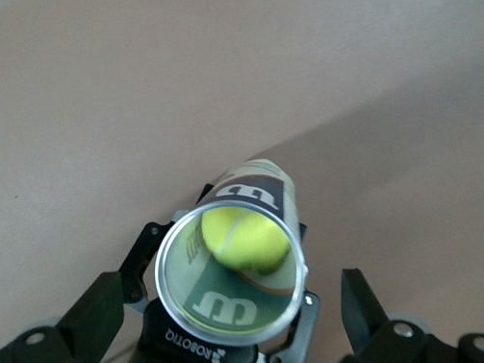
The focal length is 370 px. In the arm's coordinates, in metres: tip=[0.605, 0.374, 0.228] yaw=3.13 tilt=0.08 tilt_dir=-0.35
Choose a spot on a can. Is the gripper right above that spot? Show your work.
Can: at (223, 305)
Where the gripper would land: (247, 223)
Offset right in the picture ≈ -0.015 m
Offset up in the picture ≈ -0.049 m
Picture right, in the arm's axes = (cos(yaw), sin(yaw)) = (cos(3.13), sin(3.13)) = (-1.000, 0.012)
Picture up, in the arm's axes = (-sin(yaw), cos(yaw)) = (-0.012, -1.000)
Move = offset right · picture right + offset up · picture up = -0.015 · (-1.000, 0.012) + (-0.049) · (-0.012, -1.000) = (0.016, 0.049) m
Goal = tip + move = (0.605, 0.374) + (0.016, 0.049) = (0.621, 0.423) m
Distance to move = √(0.016² + 0.049²) = 0.052 m
Lined up (within 0.02 m)? 0.052 ≥ 0.02, so no
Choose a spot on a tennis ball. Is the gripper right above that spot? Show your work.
Tennis ball: at (242, 238)
Where the gripper would land: (247, 223)
Offset right in the picture ≈ -0.004 m
Offset up in the picture ≈ -0.011 m
Picture right, in the arm's axes = (cos(yaw), sin(yaw)) = (cos(3.13), sin(3.13)) = (-1.000, 0.012)
Picture up, in the arm's axes = (-sin(yaw), cos(yaw)) = (-0.012, -1.000)
Move = offset right · picture right + offset up · picture up = -0.004 · (-1.000, 0.012) + (-0.011) · (-0.012, -1.000) = (0.004, 0.011) m
Goal = tip + move = (0.605, 0.374) + (0.004, 0.011) = (0.609, 0.385) m
Distance to move = √(0.004² + 0.011²) = 0.012 m
Lined up (within 0.02 m)? 0.012 < 0.02, so yes
